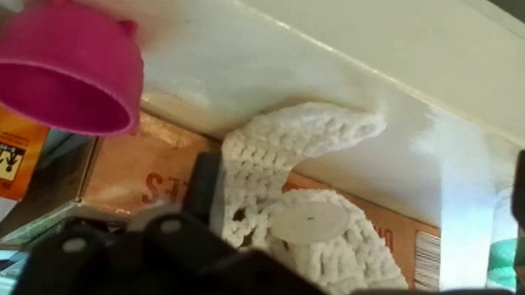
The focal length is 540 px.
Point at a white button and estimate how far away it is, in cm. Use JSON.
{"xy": [307, 223], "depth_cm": 23.9}
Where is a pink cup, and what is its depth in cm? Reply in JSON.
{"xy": [61, 68], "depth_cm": 17.2}
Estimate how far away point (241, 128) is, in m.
0.276
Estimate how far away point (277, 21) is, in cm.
19.1
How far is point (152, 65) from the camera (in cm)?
23.3
